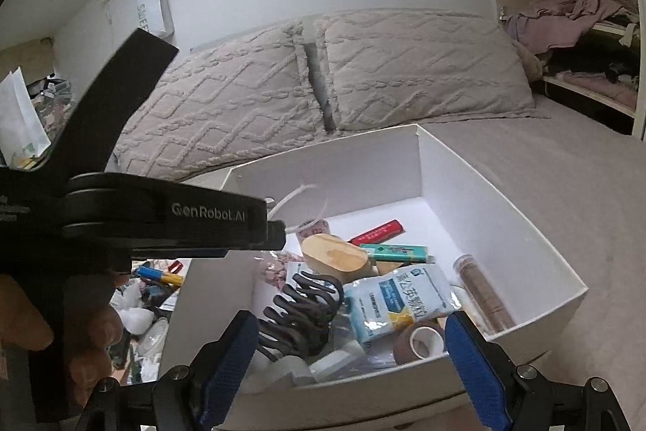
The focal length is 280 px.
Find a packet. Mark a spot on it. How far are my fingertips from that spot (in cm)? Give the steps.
Where the fingertips would meet: pixel (355, 317), depth ≈ 12.9 cm
Packet: pixel (387, 303), depth ≈ 24.6 cm
Forward = object depth - fingertip depth = 24.6 - 12.9 = 11.7 cm
Right of the fingertips ≈ 2.9 cm
Down from the fingertips ≈ 2.0 cm
Straight-line distance = √(forward² + right² + down²) = √(11.7² + 2.9² + 2.0²) = 12.2 cm
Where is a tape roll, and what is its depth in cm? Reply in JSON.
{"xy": [423, 340], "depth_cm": 21.2}
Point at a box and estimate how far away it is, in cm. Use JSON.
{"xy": [377, 177], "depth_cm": 39.1}
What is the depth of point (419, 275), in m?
0.259
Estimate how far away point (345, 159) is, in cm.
36.9
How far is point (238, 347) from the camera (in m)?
0.090
